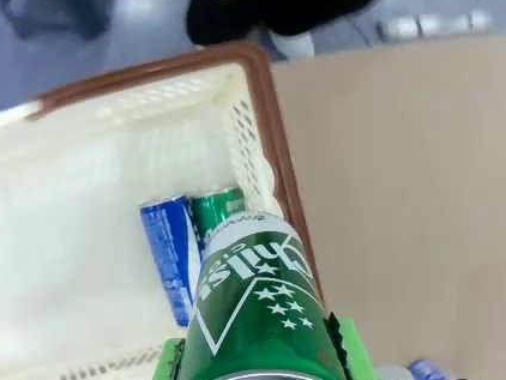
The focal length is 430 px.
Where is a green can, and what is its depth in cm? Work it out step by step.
Pixel: (212, 207)
Edges: (194, 222), (245, 208)
Span in the image = √((245 − 194)² + (222 − 208)²) = 53 px
Actual span ≈ 5.2 cm
Distance = focal length × actual span ÷ span in the image = 430 × 5.2 ÷ 53 = 42.2 cm
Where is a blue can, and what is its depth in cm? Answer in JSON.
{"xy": [168, 222], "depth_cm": 41.1}
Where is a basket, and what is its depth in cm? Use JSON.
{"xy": [13, 309], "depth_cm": 45.2}
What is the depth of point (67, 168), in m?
0.438
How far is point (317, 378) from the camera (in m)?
0.098
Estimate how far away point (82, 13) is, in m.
1.191
